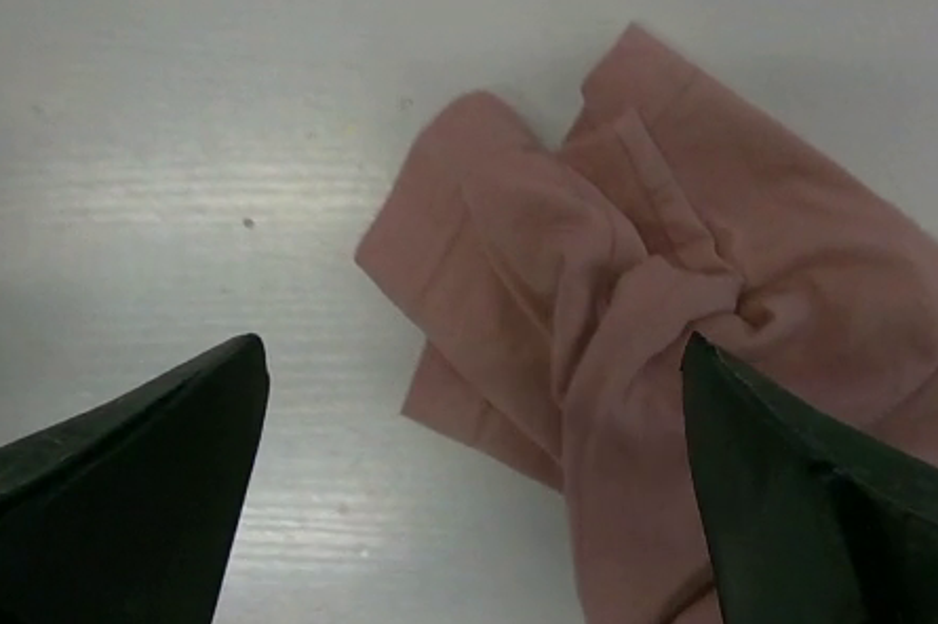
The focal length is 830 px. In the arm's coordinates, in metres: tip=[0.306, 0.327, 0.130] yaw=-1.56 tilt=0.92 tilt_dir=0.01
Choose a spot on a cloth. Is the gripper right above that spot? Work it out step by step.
Cloth: pixel (559, 273)
Spot straight below the gripper: (487, 334)
Gap right in the image ≈ 0.021 m
Gap up in the image ≈ 0.018 m
Image right, in the arm's axes = (cos(yaw), sin(yaw)) = (cos(-1.56), sin(-1.56)) = (0.011, -1.000)
Image up, in the arm's axes = (-sin(yaw), cos(yaw)) = (1.000, 0.011)
Move = gap right × image right + gap up × image up = 0.021 × (0.011, -1.000) + 0.018 × (1.000, 0.011) = (0.018, -0.021) m
New position = tip + move = (0.306, 0.327) + (0.018, -0.021) = (0.324, 0.306) m
Distance to move = √(0.018² + (-0.021)²) = 0.028 m
Lined up (within 0.02 m)? 0.028 ≥ 0.02, so no
